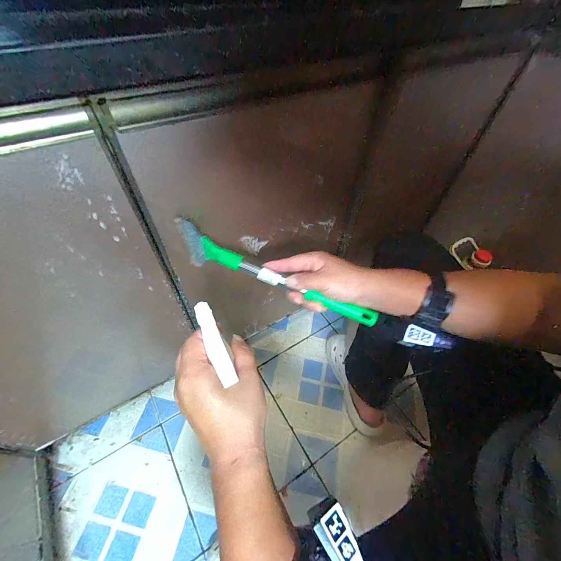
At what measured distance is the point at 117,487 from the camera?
2.103ft

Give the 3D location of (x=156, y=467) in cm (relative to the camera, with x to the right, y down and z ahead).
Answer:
(-31.2, 46.8, 67.4)

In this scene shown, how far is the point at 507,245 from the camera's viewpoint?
26.13 inches

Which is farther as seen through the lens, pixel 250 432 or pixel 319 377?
pixel 319 377

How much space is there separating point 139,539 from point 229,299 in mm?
571

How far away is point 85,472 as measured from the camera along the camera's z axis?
66.0 cm

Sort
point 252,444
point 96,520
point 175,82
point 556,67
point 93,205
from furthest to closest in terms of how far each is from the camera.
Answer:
point 96,520 > point 556,67 > point 93,205 > point 175,82 > point 252,444

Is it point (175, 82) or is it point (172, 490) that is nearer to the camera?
point (175, 82)

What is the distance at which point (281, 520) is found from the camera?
213 millimetres

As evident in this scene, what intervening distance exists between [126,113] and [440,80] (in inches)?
24.10

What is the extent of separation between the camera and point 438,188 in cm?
70.8

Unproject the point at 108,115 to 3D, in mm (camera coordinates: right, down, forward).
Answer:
(-171, -164, 266)

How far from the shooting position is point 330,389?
802 mm

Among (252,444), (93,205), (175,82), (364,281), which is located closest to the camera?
(252,444)

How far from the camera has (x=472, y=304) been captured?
34.6 centimetres

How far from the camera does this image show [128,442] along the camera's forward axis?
693mm

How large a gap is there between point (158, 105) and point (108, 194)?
0.369ft

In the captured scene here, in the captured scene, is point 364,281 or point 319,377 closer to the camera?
point 364,281

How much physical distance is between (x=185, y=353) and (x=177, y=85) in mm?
277

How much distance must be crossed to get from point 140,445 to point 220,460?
62.4 centimetres

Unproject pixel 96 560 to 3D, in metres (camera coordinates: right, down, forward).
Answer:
(-0.388, 0.593, 0.568)

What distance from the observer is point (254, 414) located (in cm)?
24.9

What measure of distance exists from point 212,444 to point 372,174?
596 mm
